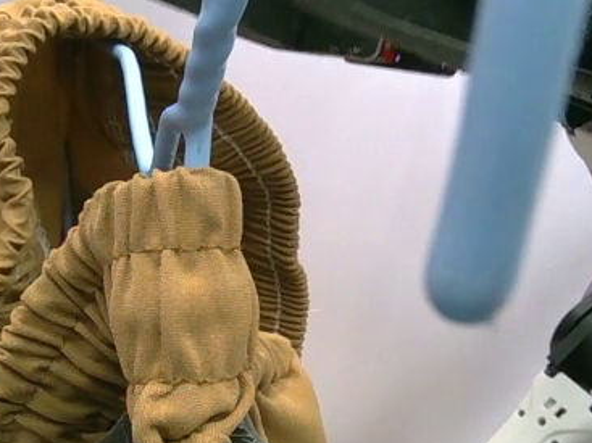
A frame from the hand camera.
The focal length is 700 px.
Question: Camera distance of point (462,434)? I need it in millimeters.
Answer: around 837 mm

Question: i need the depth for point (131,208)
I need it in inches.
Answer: around 4.0 in

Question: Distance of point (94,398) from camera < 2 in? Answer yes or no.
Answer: no

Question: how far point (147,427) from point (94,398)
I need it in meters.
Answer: around 0.037 m

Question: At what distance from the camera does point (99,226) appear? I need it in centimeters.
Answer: around 10.6 cm

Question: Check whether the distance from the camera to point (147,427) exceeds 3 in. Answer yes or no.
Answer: yes

